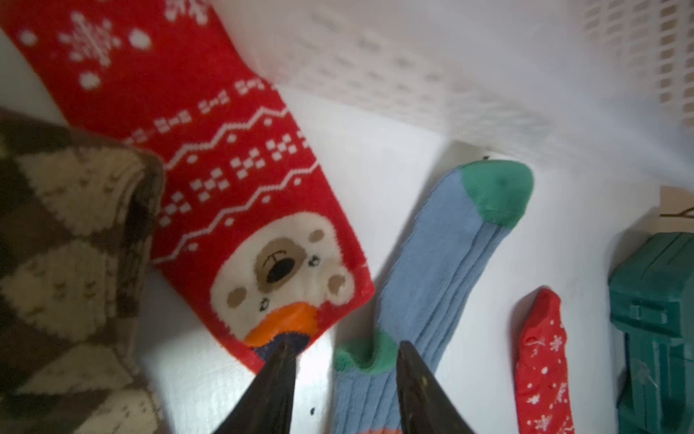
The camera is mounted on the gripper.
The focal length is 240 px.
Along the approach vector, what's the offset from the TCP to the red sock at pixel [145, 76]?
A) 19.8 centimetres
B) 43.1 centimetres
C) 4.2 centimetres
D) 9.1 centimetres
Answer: C
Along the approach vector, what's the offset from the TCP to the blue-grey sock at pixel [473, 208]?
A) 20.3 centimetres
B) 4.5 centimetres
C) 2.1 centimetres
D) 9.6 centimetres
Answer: D
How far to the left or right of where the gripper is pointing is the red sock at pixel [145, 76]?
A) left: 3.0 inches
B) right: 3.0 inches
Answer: A
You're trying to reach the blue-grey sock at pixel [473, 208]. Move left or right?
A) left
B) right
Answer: B
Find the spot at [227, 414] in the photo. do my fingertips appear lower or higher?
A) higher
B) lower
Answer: A
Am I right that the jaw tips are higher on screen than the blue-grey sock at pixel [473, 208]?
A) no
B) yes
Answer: A
